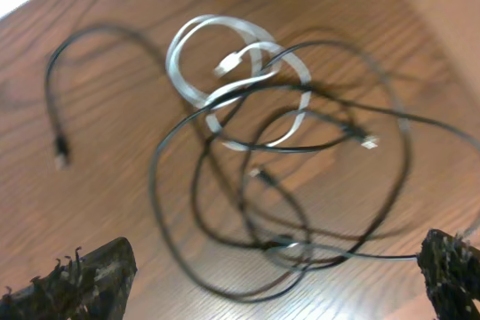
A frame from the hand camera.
[request] Relative to the gripper, how far over to the left or right is the small plug seen at [232, 60]?
[reply] Around 4.3 centimetres to the left.
[request] In the camera on the hand, the small plug seen at [232, 60] is how much up or down from the gripper center line?
[reply] Move 3.6 centimetres up.
[request] find the forward offset of the small plug seen at [232, 60] from the fingertips along the tool axis
[reply] About 27.6 centimetres, forward only.
